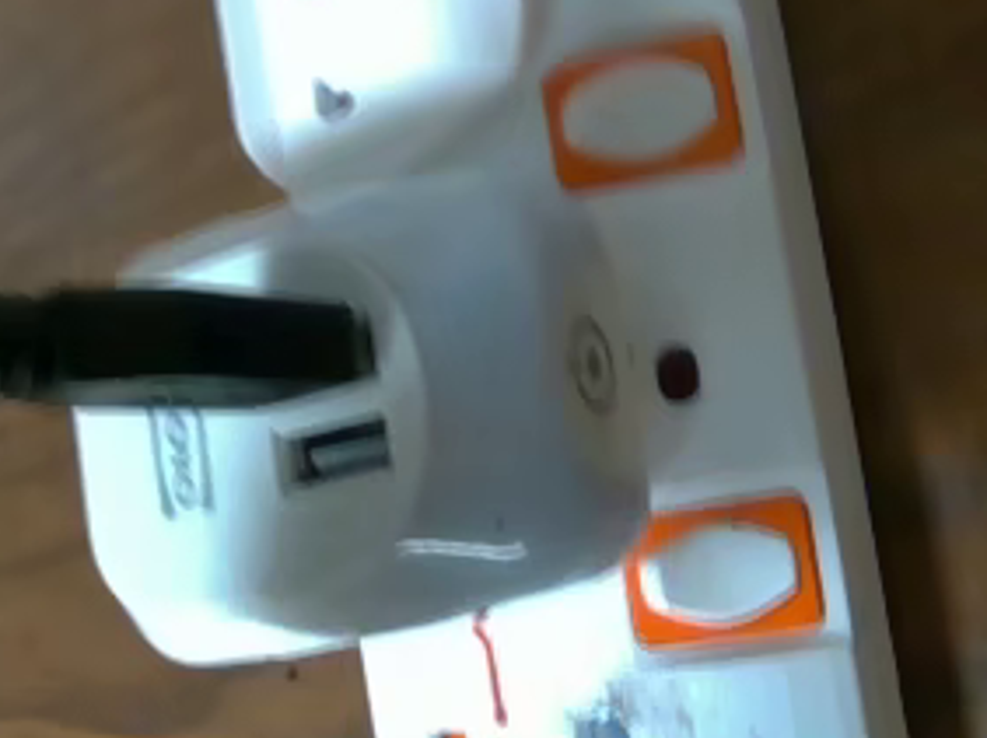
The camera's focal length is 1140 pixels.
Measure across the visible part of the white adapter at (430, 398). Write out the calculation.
Actual span ≈ 6.7 cm
Edges: (85, 482), (626, 351)
Span in the image = √((626 - 85)² + (482 - 351)²) = 557 px
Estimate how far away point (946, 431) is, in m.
0.14
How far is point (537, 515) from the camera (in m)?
0.11
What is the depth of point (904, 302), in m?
0.14
